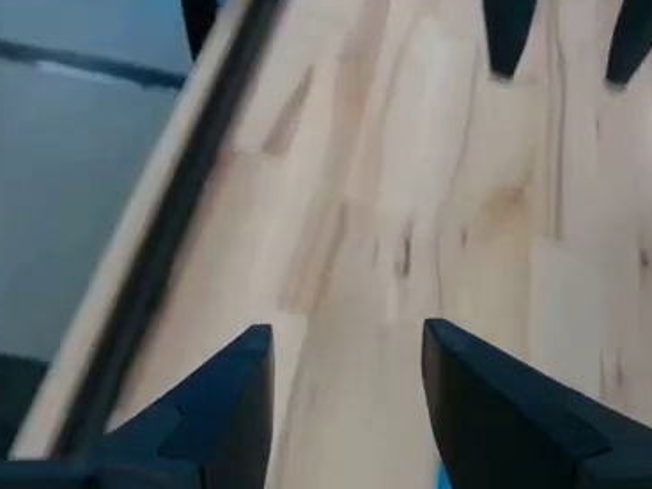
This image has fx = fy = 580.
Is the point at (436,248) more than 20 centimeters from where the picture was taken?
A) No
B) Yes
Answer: B) Yes
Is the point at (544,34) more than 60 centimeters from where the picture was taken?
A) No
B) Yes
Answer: A) No
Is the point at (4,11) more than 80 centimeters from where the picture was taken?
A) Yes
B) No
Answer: A) Yes
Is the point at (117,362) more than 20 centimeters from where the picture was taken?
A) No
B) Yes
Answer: B) Yes
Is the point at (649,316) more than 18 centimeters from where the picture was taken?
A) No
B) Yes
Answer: B) Yes
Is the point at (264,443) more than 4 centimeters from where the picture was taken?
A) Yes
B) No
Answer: A) Yes
